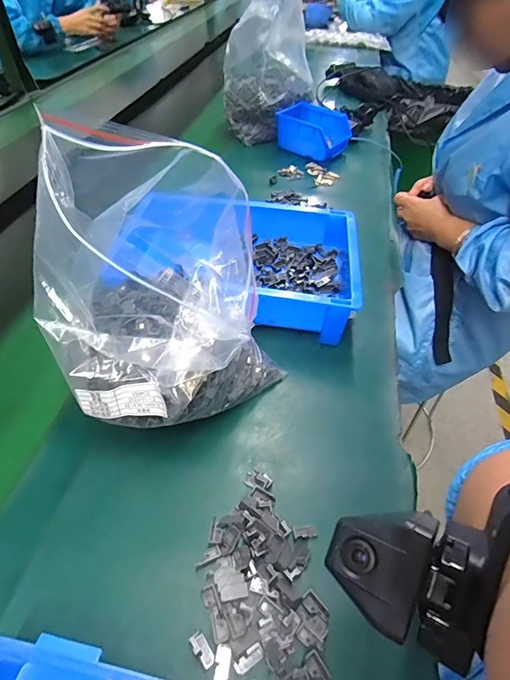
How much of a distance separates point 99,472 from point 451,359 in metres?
0.64

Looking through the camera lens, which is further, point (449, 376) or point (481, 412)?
point (481, 412)

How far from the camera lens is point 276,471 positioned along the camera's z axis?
375 millimetres

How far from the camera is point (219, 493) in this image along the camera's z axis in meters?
0.36

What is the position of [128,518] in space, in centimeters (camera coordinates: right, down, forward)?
(-10.9, 15.4, 34.1)

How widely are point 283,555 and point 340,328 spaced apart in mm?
254

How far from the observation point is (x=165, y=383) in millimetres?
323

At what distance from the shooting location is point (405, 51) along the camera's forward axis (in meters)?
1.91

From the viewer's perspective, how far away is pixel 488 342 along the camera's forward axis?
0.71 meters

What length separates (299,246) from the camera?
61.4 cm

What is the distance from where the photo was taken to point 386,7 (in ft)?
5.78

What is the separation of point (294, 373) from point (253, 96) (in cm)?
72.6

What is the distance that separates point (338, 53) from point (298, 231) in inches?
63.99

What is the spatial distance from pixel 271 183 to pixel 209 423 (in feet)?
1.84

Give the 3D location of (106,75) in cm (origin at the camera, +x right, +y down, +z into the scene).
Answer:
(-56.7, -100.9, 151.2)

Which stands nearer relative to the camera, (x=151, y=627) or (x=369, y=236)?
(x=151, y=627)

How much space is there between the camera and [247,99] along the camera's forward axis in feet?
2.94

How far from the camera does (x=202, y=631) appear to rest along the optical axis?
0.29 meters

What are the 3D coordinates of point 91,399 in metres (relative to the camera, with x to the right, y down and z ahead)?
(-0.131, 0.048, 0.318)

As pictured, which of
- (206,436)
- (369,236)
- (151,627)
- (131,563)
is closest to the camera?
(151,627)

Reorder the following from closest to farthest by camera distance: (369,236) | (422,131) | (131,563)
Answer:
(131,563) < (369,236) < (422,131)

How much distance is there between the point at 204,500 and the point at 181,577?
62mm

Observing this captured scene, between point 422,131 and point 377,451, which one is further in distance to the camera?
point 422,131
